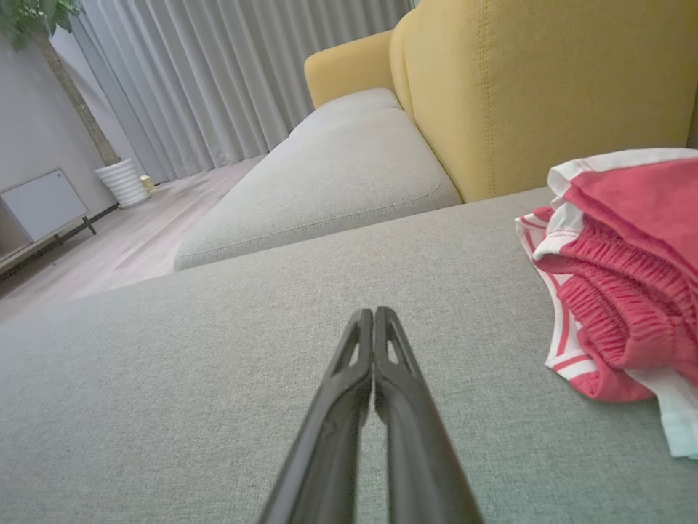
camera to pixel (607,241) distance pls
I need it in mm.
About 175 mm.

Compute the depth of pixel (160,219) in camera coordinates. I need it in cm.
About 260 cm.

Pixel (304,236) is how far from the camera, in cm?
About 64 cm.

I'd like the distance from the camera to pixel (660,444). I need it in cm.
About 14 cm.

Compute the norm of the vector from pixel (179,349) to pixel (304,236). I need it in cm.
About 37 cm.

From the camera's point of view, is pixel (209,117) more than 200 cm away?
Yes.

